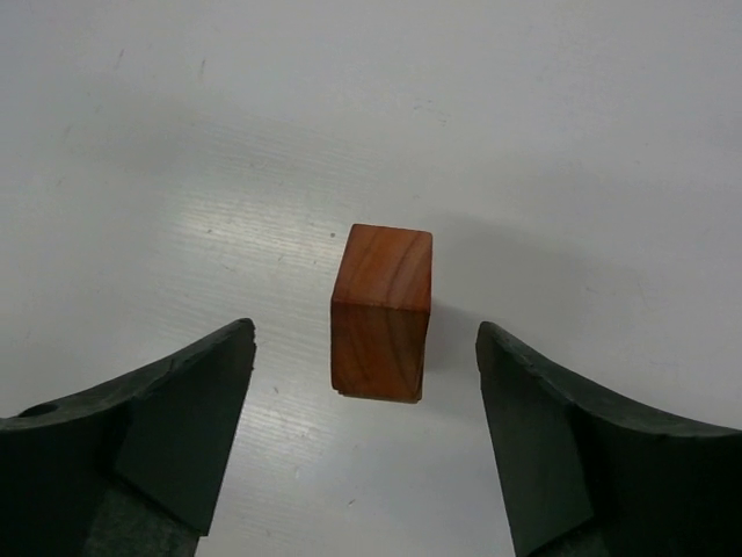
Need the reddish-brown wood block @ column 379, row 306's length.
~6.1 centimeters

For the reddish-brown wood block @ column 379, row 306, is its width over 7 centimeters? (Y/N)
N

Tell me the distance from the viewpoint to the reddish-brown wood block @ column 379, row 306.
~14.9 centimeters

